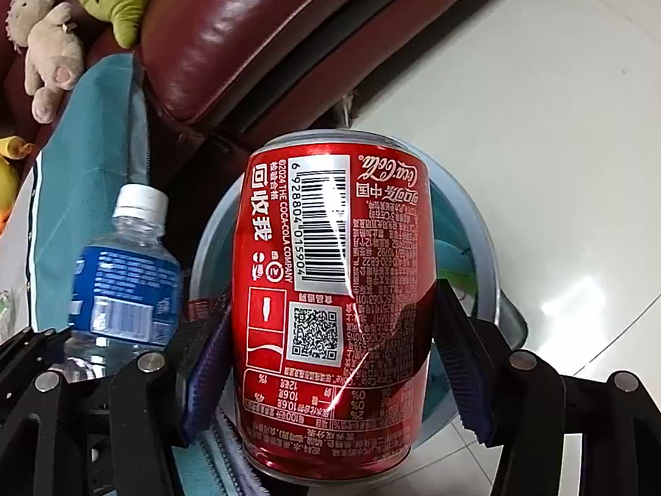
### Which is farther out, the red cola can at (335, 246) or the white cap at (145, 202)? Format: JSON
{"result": "white cap"}

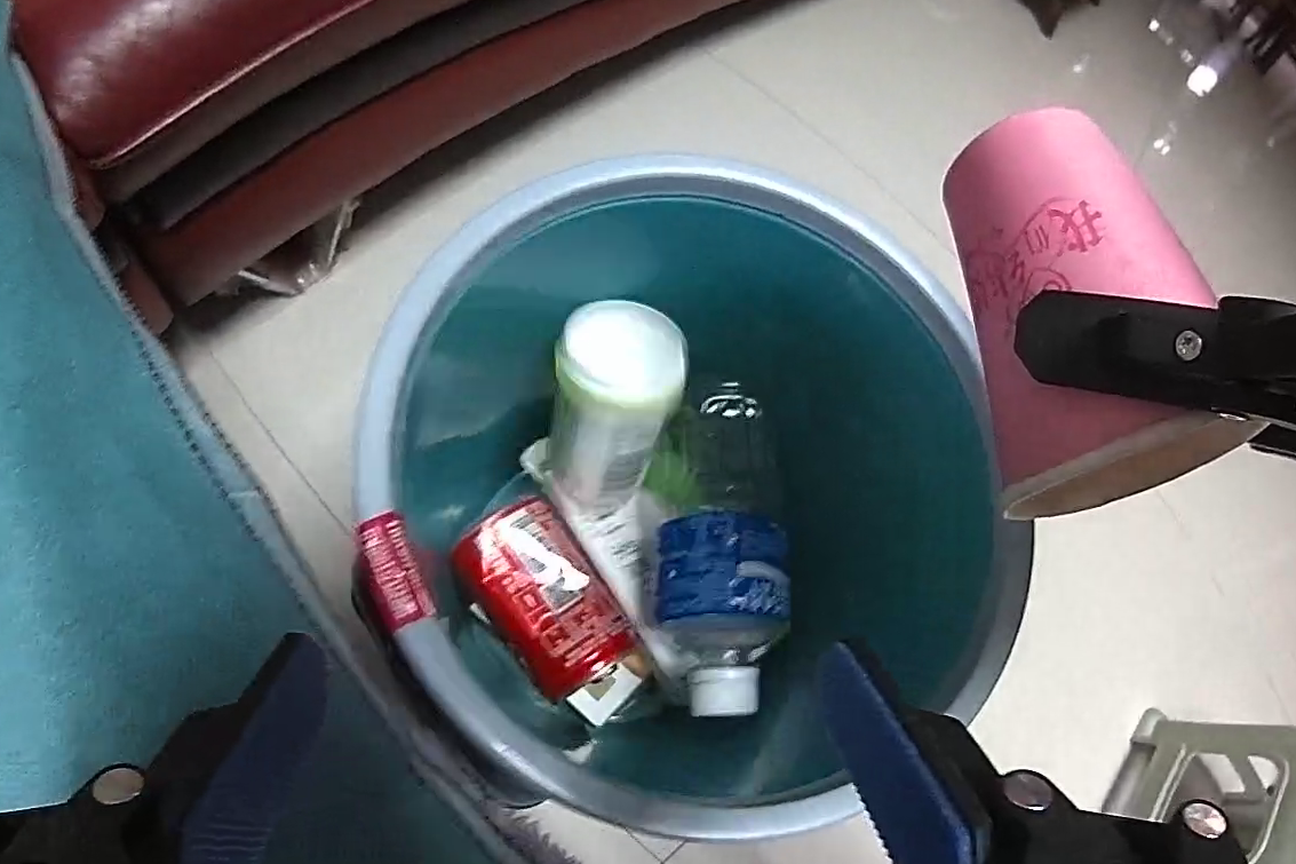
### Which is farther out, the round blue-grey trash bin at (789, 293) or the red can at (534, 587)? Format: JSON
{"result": "red can"}

